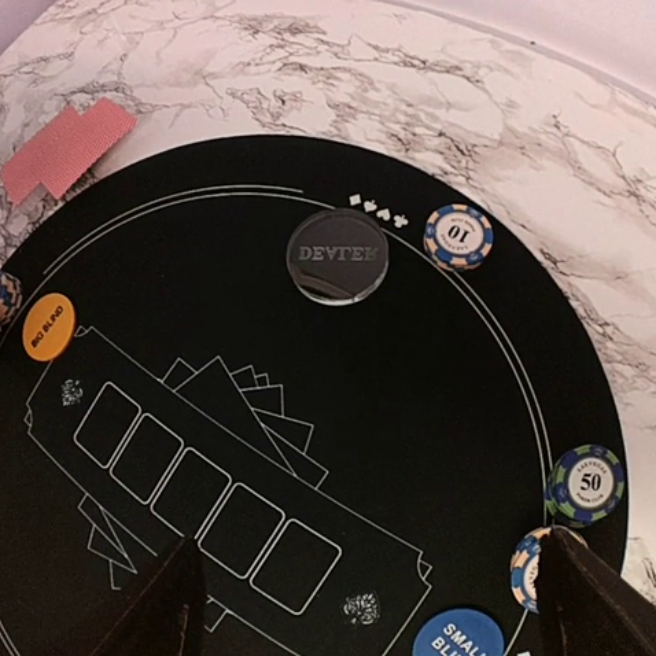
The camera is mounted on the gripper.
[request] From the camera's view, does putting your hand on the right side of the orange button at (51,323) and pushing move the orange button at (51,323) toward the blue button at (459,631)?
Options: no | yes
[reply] no
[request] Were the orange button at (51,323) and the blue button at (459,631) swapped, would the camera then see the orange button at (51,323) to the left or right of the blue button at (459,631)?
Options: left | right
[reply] right
